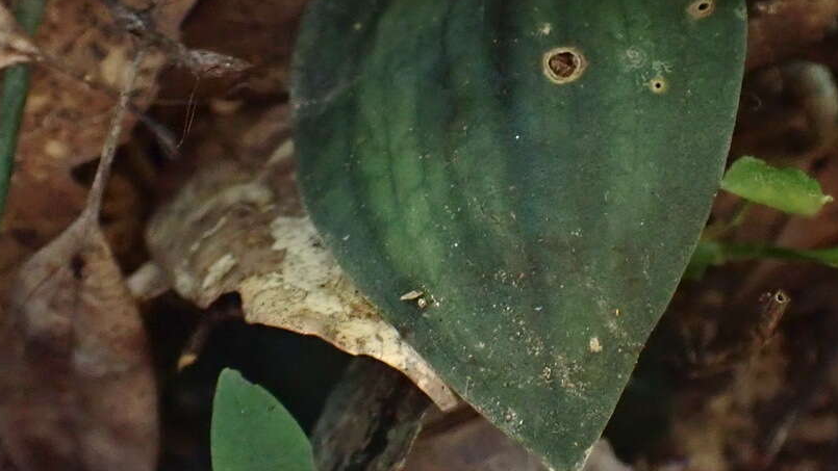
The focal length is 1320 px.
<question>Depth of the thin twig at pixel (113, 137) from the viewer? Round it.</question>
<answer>19 cm</answer>
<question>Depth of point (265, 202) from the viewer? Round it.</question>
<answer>20 cm</answer>
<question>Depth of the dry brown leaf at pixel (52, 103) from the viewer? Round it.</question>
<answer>21 cm</answer>
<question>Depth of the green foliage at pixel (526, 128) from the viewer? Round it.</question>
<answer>18 cm</answer>
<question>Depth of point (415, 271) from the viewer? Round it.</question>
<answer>17 cm</answer>
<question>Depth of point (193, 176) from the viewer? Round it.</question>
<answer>21 cm</answer>
